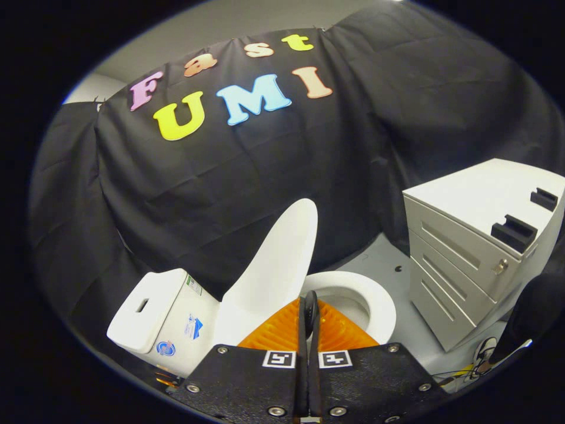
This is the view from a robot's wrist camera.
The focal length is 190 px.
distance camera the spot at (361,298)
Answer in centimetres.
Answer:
36.8 centimetres
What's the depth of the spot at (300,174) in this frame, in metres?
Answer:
1.004 metres
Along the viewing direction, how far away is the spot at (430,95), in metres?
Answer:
0.497 metres
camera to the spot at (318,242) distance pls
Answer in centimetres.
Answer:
112.3 centimetres
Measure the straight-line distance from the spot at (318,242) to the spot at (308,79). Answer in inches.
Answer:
45.1 inches
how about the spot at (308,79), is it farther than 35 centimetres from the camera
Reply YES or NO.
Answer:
YES
